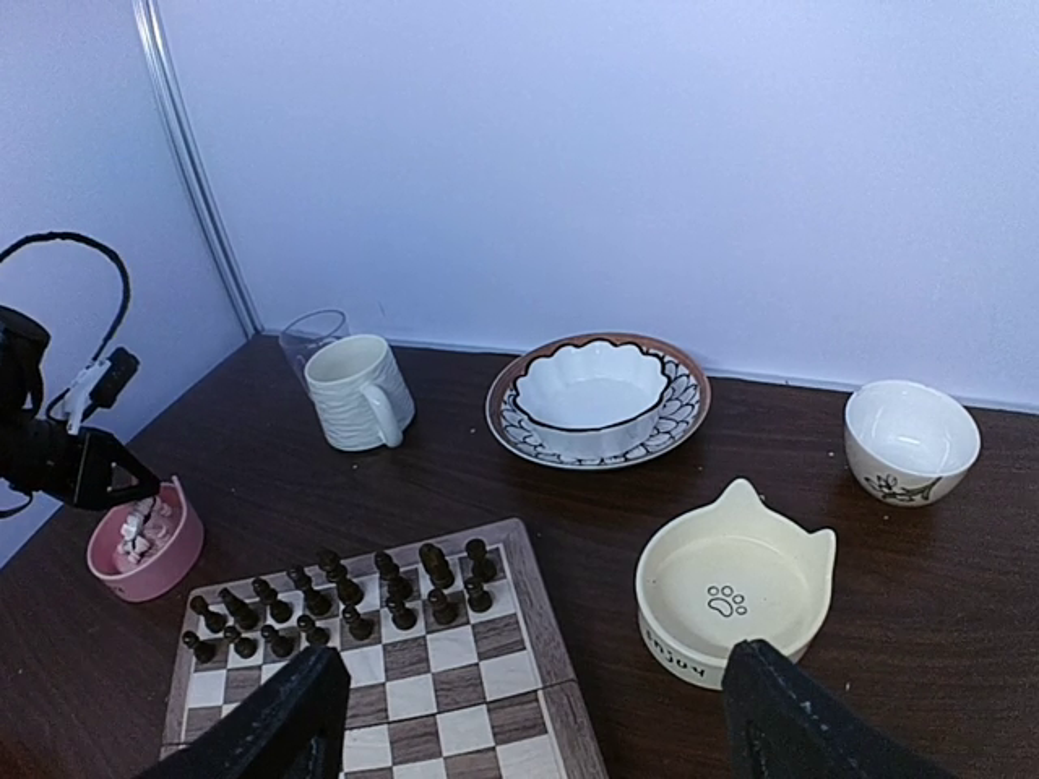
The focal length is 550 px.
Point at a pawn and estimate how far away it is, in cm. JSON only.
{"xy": [203, 649], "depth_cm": 31.9}
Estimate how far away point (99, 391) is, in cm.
36.8
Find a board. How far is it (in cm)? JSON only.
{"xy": [474, 697], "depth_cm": 29.0}
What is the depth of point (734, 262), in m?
0.509
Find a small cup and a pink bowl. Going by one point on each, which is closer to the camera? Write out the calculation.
Small cup: at (359, 390), depth ≈ 50.5 cm
Pink bowl: at (168, 567), depth ≈ 40.7 cm
Depths: 40.7 < 50.5
Answer: pink bowl
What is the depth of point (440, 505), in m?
0.467
